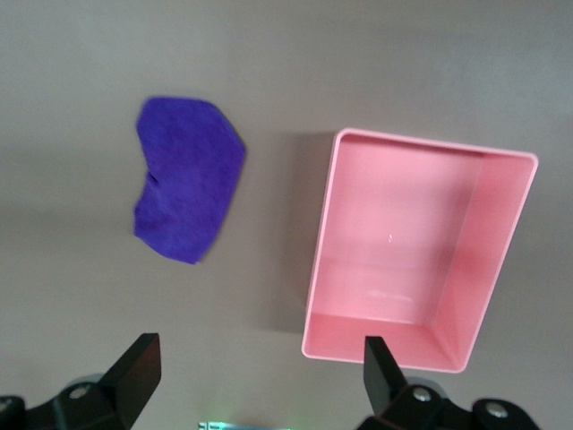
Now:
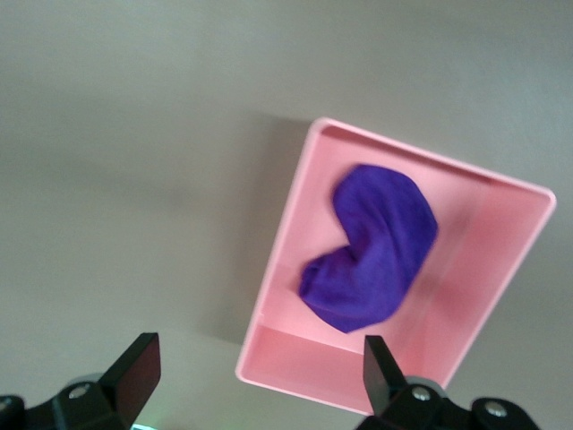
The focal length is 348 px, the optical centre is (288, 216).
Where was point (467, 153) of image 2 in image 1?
[461, 137]
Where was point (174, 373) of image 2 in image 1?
[240, 369]
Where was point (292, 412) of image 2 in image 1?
[348, 387]
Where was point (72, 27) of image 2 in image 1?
[123, 91]
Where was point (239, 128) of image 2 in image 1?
[270, 149]
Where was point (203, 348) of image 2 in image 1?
[263, 342]
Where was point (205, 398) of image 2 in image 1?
[270, 387]
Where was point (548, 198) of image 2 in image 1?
[532, 160]
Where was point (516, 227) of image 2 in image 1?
[511, 190]
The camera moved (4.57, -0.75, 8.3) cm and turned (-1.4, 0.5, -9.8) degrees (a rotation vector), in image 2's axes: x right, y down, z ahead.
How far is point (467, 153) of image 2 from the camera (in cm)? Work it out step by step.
In image 1: (461, 137)
Lens distortion: small
Without the rotation = (461, 137) rotated by (1.4, -0.5, 9.8) degrees = (470, 159)
Shift in y = 159 - 153 = 6 px, too small to triangulate
Estimated depth ≈ 41.3 cm
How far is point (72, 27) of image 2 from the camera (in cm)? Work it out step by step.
In image 1: (123, 91)
Lens distortion: small
Without the rotation = (123, 91) rotated by (1.4, -0.5, 9.8) degrees = (142, 54)
Shift in x = 142 - 72 = 70 px
Pixels from centre = 142 - 288 = -146 px
Depth = (focal length * move right - pixels from centre * move ahead) / shift = (348 * 4.57 - (-146) * 8.3) / 70 = (1590.36 - (-1211.8)) / 70 = 2802.16 / 70 = 40.0 cm
